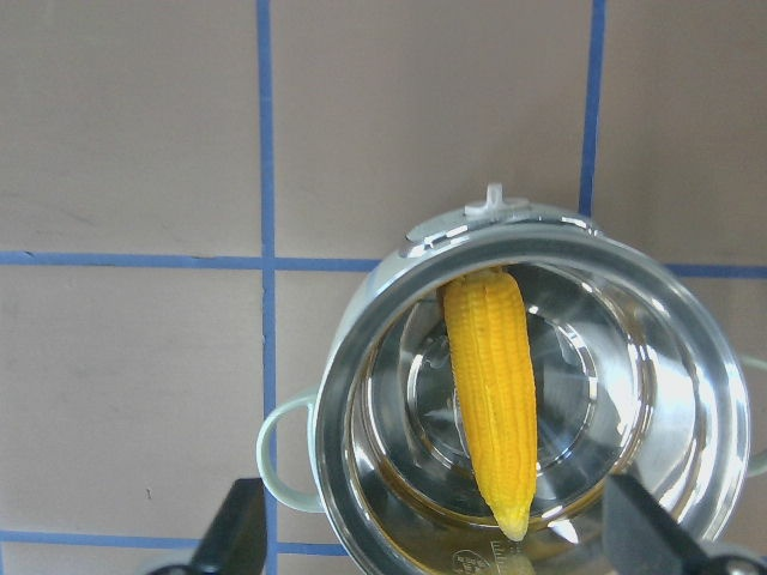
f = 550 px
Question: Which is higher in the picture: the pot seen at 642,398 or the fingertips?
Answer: The pot seen at 642,398 is higher in the picture.

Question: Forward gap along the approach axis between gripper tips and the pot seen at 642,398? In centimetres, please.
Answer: Roughly 20.6 centimetres ahead of the tips.

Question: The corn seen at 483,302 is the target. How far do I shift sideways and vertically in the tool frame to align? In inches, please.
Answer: To center the corn seen at 483,302 on the tool axis, the gripper moves 1.8 inches right and 1.2 inches up.

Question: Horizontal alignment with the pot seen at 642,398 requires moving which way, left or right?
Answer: That's right.

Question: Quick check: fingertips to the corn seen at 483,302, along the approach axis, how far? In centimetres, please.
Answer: Approximately 17.3 centimetres.

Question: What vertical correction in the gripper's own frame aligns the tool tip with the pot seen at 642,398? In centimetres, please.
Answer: The up/down offset of the pot seen at 642,398 from the tool axis, in the gripper's frame, is 3.7 centimetres down.

